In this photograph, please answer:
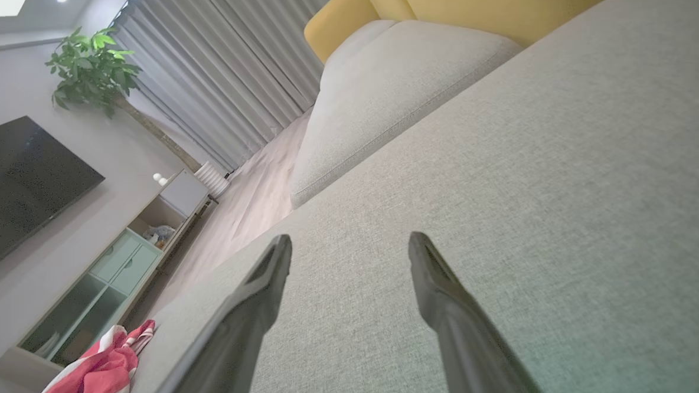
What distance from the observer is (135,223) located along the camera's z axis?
2.47 meters

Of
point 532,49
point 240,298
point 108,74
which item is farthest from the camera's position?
point 108,74

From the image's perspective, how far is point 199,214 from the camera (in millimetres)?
3219

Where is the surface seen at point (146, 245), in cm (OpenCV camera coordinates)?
(-154.9, 37.4, 214.5)

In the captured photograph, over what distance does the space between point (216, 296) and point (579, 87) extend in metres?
0.46

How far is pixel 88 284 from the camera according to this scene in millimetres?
1765

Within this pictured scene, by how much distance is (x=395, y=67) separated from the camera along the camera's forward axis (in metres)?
0.72

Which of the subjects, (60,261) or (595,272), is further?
(60,261)

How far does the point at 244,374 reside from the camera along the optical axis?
6.4 cm

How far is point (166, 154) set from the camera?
129.17 inches

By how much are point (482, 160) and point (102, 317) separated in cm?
252.1

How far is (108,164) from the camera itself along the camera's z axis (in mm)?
2632

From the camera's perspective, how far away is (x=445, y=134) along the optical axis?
0.31m

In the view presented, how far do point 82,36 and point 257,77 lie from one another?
5.326 ft

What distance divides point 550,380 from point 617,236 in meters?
0.08

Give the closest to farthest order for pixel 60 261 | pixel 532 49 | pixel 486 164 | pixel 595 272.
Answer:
pixel 595 272 → pixel 486 164 → pixel 532 49 → pixel 60 261

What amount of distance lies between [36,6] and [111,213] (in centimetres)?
205.5

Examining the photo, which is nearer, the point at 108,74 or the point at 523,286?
the point at 523,286

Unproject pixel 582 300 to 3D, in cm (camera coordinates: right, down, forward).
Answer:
(10.8, 4.8, 13.0)

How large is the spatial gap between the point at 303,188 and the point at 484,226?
19.42 inches

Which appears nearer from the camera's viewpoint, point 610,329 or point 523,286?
point 610,329

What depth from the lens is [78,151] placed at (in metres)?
2.46

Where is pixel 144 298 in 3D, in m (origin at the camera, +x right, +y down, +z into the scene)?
(-1.692, 0.837, 2.281)
